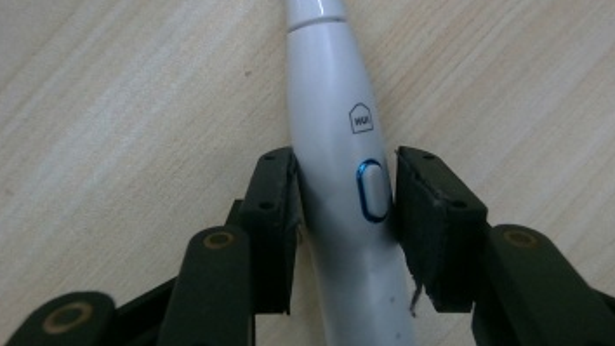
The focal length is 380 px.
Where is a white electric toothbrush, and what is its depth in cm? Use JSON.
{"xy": [336, 127], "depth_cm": 8.0}
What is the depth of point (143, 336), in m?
0.062
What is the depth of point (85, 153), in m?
0.107
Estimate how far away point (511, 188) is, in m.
0.121
